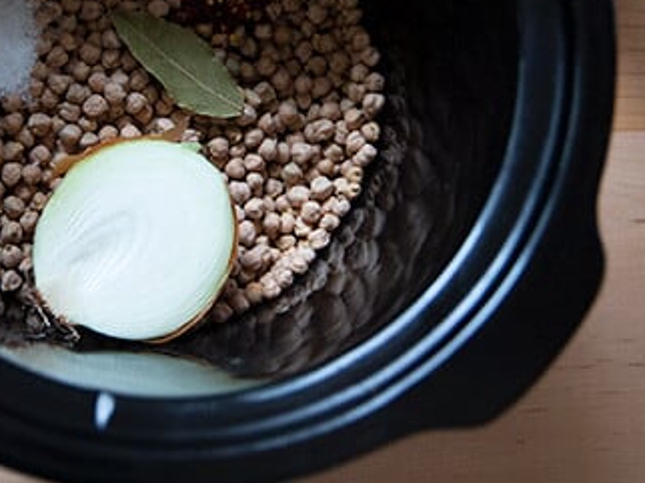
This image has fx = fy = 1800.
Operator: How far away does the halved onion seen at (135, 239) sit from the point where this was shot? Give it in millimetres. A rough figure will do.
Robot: Roughly 655 mm.
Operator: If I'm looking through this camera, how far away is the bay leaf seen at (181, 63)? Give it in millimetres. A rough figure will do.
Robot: Roughly 706 mm.
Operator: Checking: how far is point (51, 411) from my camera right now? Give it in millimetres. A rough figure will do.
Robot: Roughly 552 mm.
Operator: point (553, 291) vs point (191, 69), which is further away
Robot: Point (191, 69).
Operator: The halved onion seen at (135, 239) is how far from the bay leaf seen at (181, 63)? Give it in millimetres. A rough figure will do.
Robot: Roughly 85 mm.
